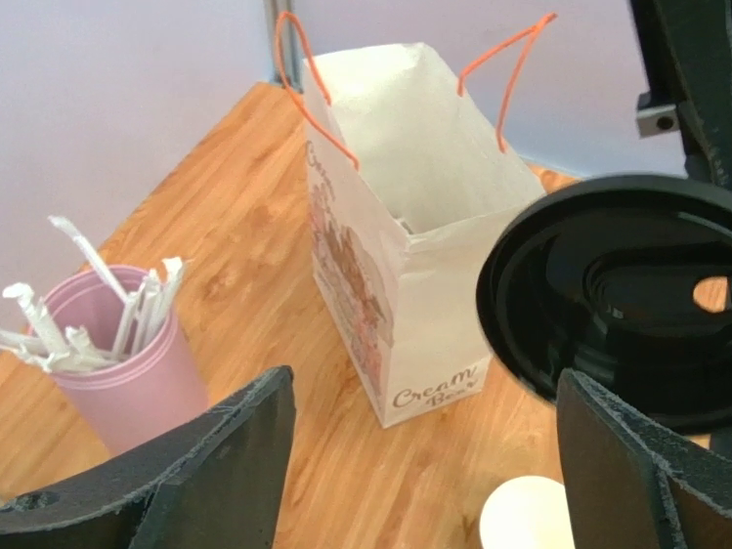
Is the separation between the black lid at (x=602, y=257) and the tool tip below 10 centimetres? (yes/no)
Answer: Yes.
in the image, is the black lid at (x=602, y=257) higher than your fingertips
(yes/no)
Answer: Yes.
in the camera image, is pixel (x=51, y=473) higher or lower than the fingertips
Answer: Lower.
